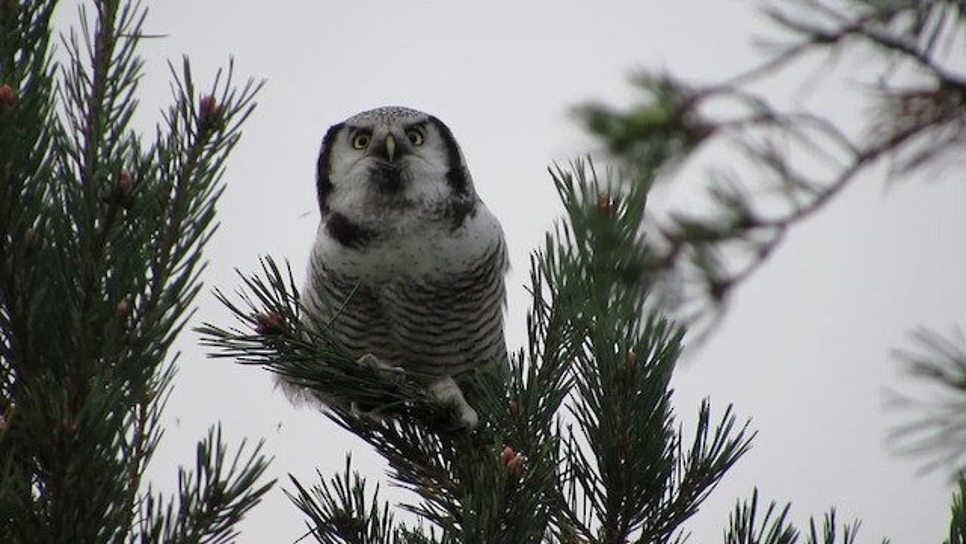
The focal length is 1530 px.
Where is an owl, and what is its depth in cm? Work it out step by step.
Position in the image: (406, 253)
Edge pixels: (367, 114), (458, 425)
Size in the image = sqrt((458 - 367)**2 + (425 - 114)**2) = 324 px
True size ~ 23.0 cm
Distance from the camera = focal length * true size / size in the image = 1530 * 23.0 / 324 = 108.6 cm
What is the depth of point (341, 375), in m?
0.812
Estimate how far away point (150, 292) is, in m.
0.687
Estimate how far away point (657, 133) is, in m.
0.559
